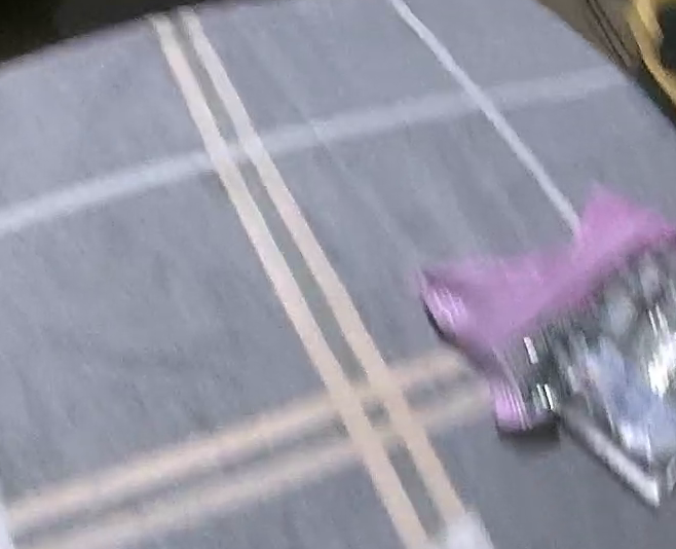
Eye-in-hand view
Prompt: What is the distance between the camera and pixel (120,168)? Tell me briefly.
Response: The distance between the lens and pixel (120,168) is 24.4 cm.

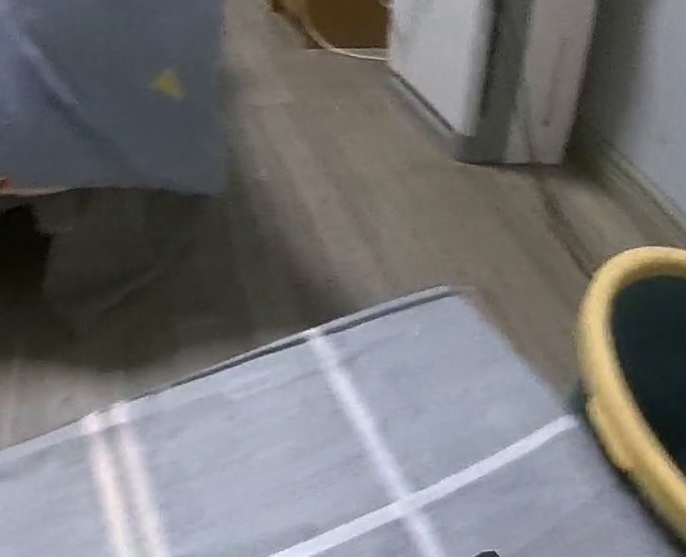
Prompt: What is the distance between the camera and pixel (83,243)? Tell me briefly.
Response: The distance between the lens and pixel (83,243) is 62.1 cm.

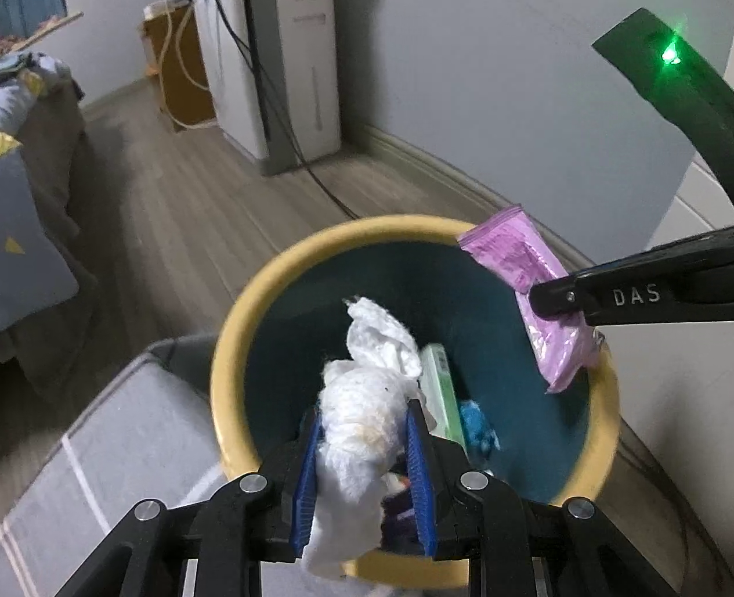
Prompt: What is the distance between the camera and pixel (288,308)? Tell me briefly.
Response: The distance between the lens and pixel (288,308) is 26.0 cm.

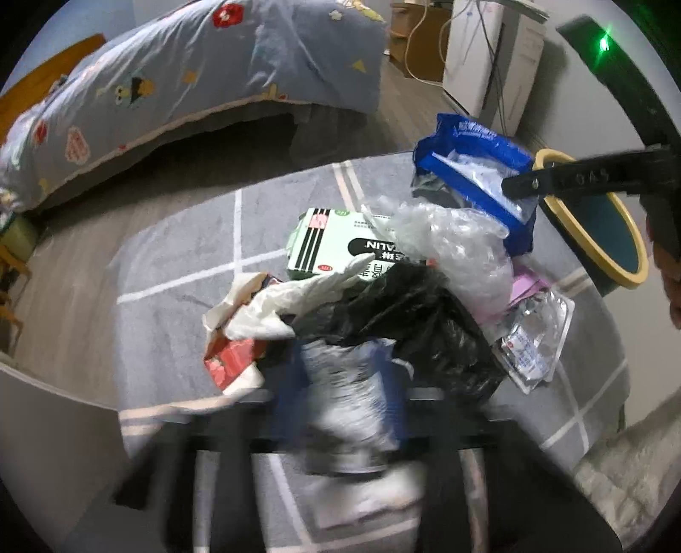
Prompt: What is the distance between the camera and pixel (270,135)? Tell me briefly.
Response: The distance between the lens and pixel (270,135) is 76.2 cm.

